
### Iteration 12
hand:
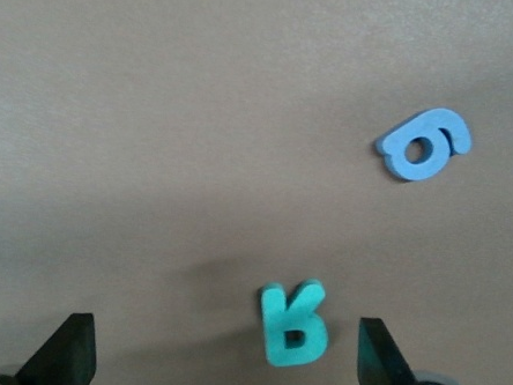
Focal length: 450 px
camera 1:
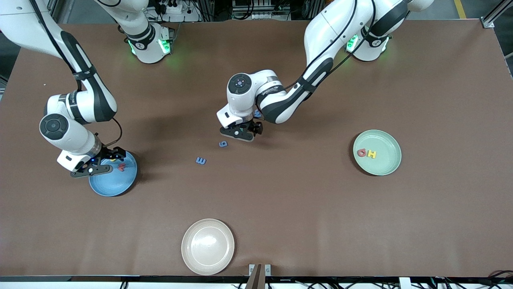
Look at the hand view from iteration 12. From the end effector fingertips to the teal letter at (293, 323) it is 3.1 centimeters.

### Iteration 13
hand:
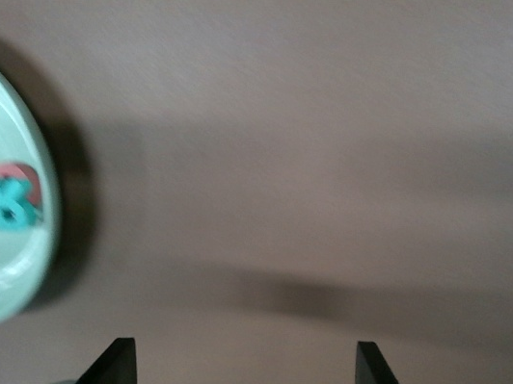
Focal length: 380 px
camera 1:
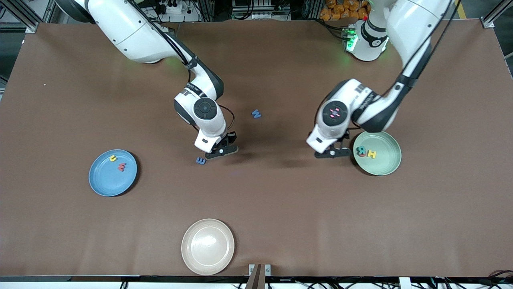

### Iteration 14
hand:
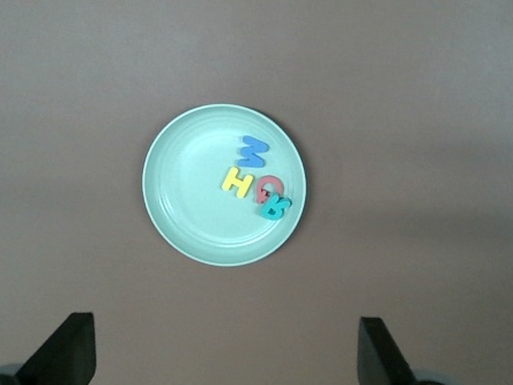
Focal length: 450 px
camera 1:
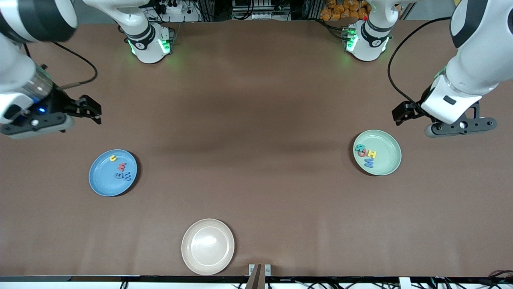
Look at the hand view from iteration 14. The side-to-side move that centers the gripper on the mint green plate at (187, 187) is 7.7 centimeters left.
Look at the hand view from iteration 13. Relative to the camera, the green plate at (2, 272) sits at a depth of 25.7 centimeters.
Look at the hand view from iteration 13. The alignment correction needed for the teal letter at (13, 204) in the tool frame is 14.6 centimeters left and 6.5 centimeters up.
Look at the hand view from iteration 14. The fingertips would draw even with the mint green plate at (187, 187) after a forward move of 40.4 centimeters.
